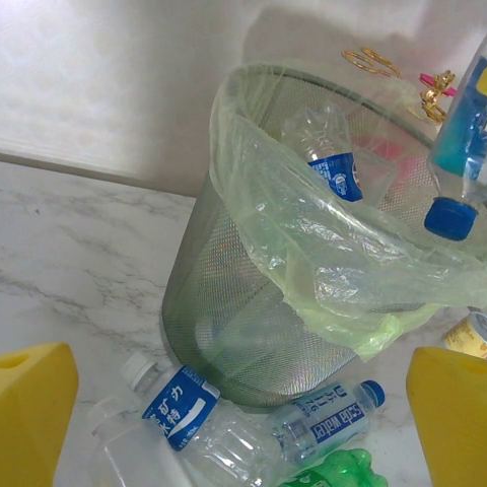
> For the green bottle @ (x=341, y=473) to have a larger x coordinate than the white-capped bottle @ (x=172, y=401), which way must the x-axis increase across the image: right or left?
right
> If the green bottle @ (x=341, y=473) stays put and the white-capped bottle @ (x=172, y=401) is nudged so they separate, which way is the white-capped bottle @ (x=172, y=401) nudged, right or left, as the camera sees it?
left
